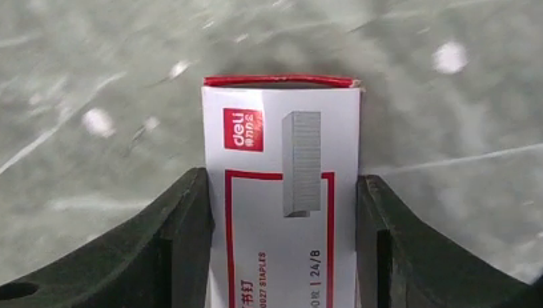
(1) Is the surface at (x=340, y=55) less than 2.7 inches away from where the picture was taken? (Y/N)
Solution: N
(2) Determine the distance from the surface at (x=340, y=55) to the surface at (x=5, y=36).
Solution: approximately 3.5 inches
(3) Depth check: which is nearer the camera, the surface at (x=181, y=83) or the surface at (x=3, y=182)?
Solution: the surface at (x=181, y=83)
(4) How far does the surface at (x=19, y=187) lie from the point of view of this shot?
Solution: approximately 6.9 inches
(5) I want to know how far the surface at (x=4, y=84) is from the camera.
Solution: approximately 6.4 inches
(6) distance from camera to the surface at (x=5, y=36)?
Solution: approximately 6.1 inches
